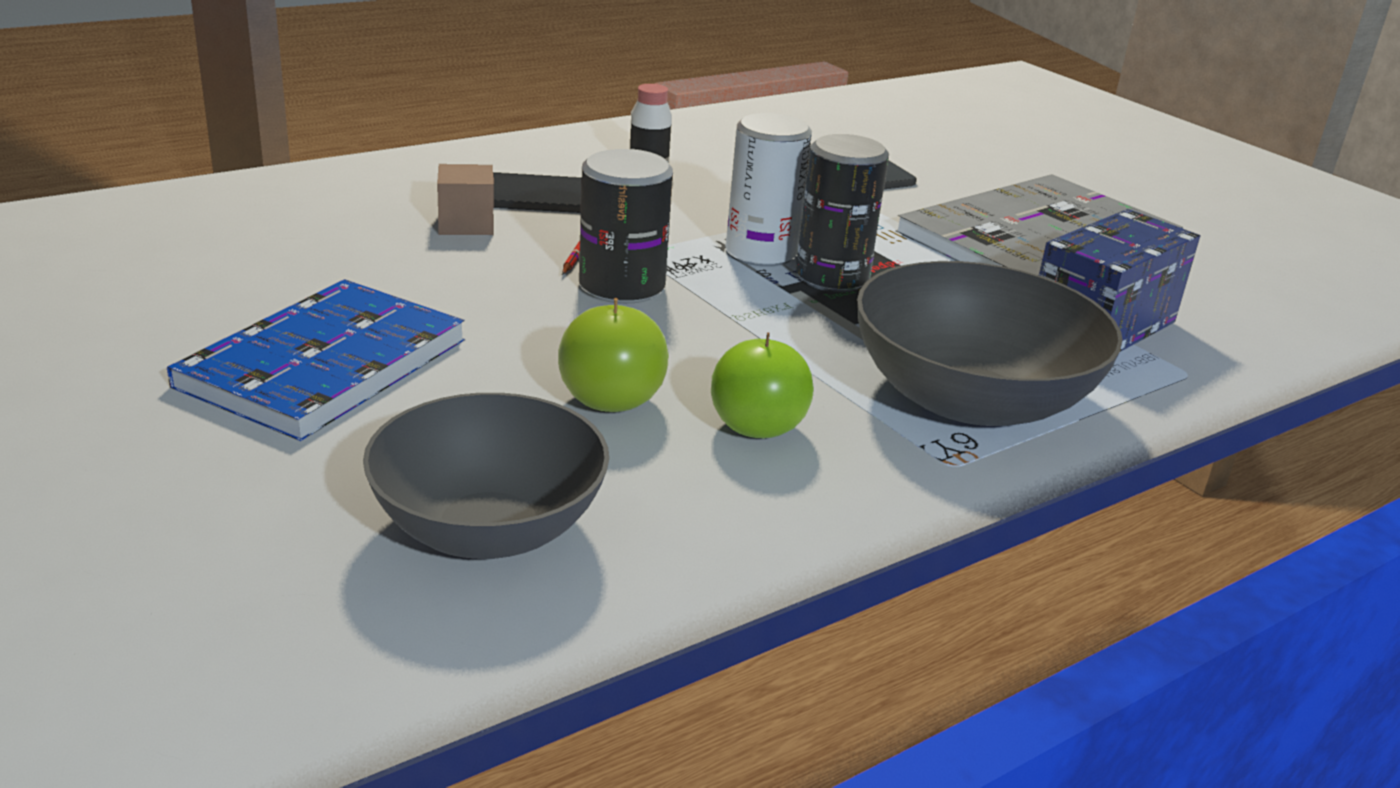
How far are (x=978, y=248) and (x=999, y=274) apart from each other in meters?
0.162

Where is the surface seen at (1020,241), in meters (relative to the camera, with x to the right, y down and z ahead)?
(0.299, -0.142, 1.178)

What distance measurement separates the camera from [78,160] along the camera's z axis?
3.535 metres

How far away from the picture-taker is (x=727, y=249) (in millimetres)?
1141

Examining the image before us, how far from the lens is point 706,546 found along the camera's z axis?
770mm

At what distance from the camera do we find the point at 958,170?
54.67 inches

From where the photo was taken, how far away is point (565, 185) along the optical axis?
1243 millimetres

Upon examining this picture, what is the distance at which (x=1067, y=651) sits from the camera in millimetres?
2043

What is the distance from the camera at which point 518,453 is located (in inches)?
31.84

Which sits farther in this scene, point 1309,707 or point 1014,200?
point 1014,200

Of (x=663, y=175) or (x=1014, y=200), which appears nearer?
(x=663, y=175)

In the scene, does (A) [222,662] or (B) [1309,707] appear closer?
(B) [1309,707]

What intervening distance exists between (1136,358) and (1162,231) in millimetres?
112

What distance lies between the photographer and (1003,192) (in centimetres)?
128.8

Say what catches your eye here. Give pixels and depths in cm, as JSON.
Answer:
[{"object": "book", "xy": [316, 358], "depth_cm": 89.7}, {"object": "can", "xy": [624, 225], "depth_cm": 100.7}]

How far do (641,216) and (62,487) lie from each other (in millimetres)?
460

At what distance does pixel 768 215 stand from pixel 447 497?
0.440 m

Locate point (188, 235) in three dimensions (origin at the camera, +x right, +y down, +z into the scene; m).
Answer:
(-0.445, -0.138, 1.100)
